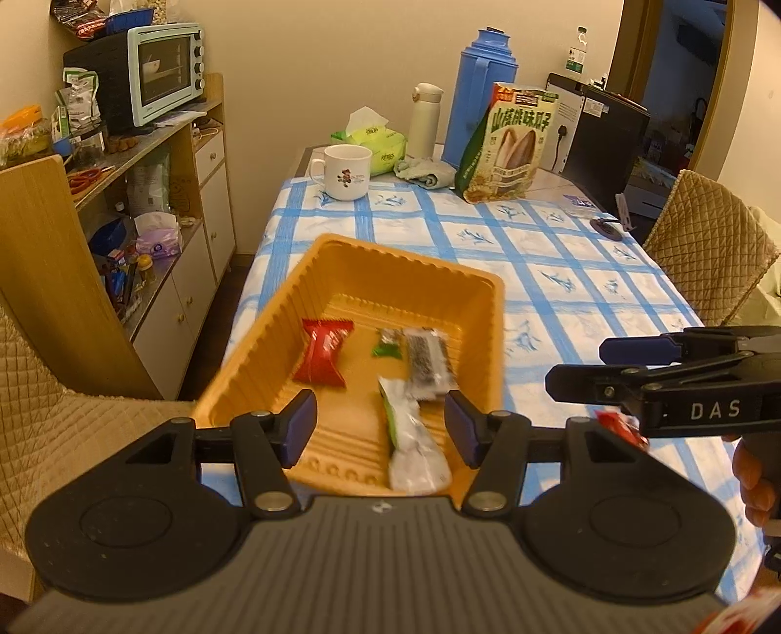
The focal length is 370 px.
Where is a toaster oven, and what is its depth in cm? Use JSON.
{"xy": [164, 73], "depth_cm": 79.3}
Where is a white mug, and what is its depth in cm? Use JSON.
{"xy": [344, 171], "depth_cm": 56.8}
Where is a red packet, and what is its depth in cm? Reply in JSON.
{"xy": [322, 351], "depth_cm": 32.6}
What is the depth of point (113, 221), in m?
0.92
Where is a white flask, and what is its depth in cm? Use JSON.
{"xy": [425, 120], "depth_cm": 76.1}
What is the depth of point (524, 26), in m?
0.93
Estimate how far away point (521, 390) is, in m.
0.35
